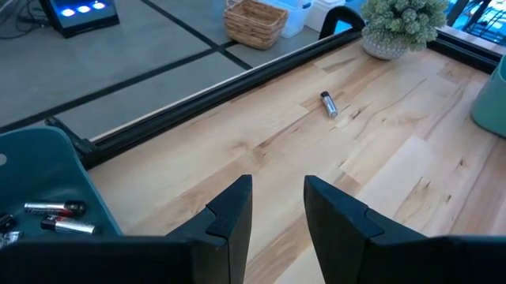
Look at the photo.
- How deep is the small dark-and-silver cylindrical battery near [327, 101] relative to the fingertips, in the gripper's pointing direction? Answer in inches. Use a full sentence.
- Looking down the gripper's axis, the fingertips are behind the small dark-and-silver cylindrical battery near [327, 101] by 12.0 inches.
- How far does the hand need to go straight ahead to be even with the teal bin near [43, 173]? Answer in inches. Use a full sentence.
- In the pointing direction, the distance still to close between the jaws and the teal bin near [43, 173] is 4.9 inches.
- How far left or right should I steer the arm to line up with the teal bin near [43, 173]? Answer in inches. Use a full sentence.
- With respect to the gripper tips, the lateral displacement of the teal bin near [43, 173] is 8.5 inches to the left.
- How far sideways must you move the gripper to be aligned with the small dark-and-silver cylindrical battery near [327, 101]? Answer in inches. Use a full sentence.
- The arm's lateral step to align the jaws with the small dark-and-silver cylindrical battery near [327, 101] is 4.0 inches to the right.
